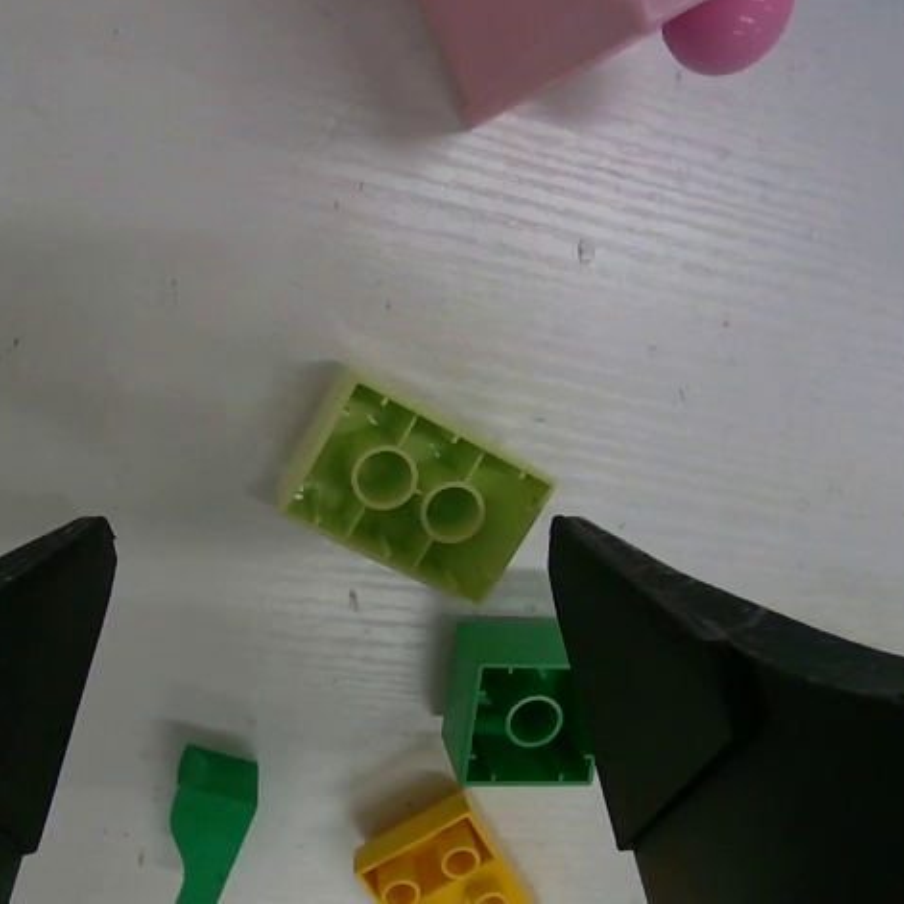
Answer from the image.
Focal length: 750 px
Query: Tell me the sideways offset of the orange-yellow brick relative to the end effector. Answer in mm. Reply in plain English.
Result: 26 mm right.
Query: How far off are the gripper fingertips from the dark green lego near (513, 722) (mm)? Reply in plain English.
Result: It's 63 mm.
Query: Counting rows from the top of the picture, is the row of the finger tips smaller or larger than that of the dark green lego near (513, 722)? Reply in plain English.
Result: The row number is smaller for the finger tips.
